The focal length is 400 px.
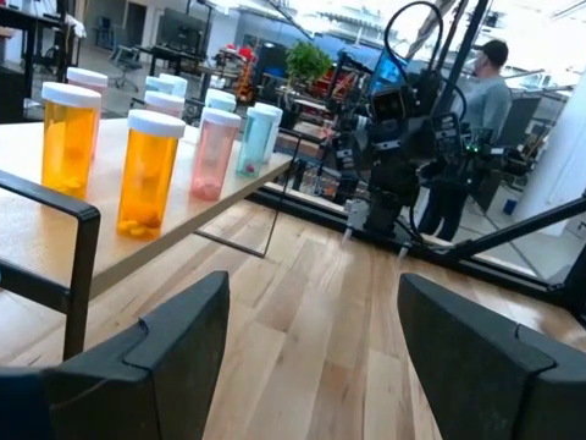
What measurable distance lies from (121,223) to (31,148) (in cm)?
14.5

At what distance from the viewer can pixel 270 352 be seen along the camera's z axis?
0.377m

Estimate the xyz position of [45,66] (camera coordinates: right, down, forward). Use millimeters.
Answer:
(-2739, -1695, 4298)

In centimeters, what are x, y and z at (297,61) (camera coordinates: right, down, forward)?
(1.9, -74.6, 187.1)

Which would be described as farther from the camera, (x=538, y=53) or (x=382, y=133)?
(x=538, y=53)

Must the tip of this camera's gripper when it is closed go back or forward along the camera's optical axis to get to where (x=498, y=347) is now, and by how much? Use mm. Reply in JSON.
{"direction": "back", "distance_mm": 42}

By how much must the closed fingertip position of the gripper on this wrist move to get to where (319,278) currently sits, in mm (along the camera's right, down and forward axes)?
(28, 61, 446)

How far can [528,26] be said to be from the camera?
13.756 feet

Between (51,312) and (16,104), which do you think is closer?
(51,312)

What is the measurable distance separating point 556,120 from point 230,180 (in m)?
5.022

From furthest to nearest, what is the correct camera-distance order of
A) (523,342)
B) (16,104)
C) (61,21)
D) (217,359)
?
(61,21)
(16,104)
(217,359)
(523,342)

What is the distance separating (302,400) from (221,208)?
0.178 m

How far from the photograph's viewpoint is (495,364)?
0.068 m

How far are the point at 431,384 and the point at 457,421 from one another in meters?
0.010

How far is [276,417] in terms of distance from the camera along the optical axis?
0.309 metres

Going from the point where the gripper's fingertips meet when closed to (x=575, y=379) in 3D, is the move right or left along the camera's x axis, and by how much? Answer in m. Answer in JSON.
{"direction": "right", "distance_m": 0.031}

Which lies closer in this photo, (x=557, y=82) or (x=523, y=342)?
(x=523, y=342)

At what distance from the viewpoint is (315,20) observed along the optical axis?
4.161 metres

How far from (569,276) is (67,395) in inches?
33.07

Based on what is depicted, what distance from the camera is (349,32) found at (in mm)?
4090

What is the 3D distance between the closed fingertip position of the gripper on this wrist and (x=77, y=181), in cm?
16.4

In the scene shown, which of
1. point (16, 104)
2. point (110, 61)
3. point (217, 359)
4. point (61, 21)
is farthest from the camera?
point (110, 61)

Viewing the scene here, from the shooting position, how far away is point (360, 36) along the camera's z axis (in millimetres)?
4067

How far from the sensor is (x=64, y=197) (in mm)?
142

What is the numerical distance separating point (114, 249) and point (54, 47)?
511.5 cm

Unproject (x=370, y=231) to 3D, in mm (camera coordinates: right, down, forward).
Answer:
(145, 22, 745)

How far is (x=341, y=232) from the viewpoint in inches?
29.99
